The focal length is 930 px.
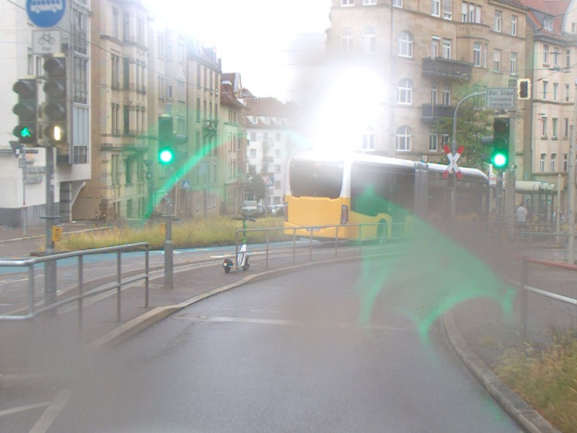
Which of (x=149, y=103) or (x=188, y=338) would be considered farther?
(x=149, y=103)

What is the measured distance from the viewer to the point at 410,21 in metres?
69.8

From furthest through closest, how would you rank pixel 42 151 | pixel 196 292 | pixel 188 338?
pixel 42 151 > pixel 196 292 > pixel 188 338

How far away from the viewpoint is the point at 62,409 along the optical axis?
6.66m

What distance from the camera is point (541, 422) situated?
6.61 meters

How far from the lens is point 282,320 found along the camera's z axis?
42.0ft

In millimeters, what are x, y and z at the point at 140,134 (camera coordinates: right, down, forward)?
(-11034, -5829, 69148)

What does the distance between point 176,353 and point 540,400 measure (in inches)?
153

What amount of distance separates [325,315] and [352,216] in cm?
1995

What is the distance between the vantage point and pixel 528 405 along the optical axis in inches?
278

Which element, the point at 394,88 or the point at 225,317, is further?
the point at 394,88

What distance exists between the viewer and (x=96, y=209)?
63804 millimetres

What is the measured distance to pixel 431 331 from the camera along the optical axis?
1181cm

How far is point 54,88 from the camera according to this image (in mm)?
52339

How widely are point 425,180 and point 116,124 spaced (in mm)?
32005

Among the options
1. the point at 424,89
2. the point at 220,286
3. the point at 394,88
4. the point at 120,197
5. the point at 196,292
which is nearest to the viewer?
the point at 196,292

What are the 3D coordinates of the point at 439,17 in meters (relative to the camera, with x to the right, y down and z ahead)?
(11.83, -14.83, 73.64)

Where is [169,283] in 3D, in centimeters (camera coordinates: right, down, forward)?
(-216, 117, 1702)

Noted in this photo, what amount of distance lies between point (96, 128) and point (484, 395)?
5807 centimetres

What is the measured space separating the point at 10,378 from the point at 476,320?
658 centimetres

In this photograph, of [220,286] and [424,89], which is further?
[424,89]

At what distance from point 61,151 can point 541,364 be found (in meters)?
48.0

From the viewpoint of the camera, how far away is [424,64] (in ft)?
234
